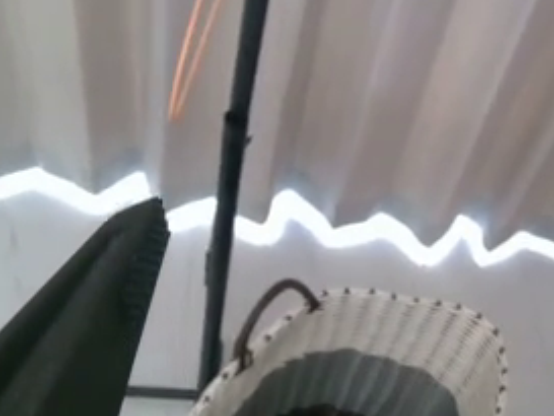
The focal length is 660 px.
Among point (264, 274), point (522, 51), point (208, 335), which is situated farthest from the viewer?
point (264, 274)

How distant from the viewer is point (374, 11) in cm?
118.3

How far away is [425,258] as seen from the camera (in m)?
1.531

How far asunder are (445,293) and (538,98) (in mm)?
498

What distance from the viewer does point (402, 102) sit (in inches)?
51.27

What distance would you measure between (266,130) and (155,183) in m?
0.277

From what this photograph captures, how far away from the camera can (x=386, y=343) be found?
980 millimetres

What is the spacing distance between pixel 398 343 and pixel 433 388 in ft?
0.344

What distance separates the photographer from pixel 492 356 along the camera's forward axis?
34.96 inches

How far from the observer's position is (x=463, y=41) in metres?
1.176

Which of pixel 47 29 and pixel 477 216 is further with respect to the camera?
pixel 477 216

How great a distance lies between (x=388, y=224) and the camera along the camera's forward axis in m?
1.531

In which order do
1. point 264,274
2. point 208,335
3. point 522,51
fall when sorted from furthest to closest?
point 264,274, point 522,51, point 208,335

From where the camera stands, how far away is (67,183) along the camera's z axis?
4.833 feet

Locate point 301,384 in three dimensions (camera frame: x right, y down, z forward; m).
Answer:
(0.042, 0.281, 1.037)

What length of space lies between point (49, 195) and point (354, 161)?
67.3 cm

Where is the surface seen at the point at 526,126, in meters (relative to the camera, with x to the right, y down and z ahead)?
(0.518, -0.169, 1.303)

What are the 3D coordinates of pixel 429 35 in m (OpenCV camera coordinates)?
(0.283, -0.318, 1.186)

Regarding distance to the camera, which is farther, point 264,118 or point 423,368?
point 264,118

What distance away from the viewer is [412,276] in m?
1.503

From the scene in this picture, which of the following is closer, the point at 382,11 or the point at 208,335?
the point at 208,335

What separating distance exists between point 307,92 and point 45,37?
489 mm

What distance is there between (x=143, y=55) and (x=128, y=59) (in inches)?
1.07
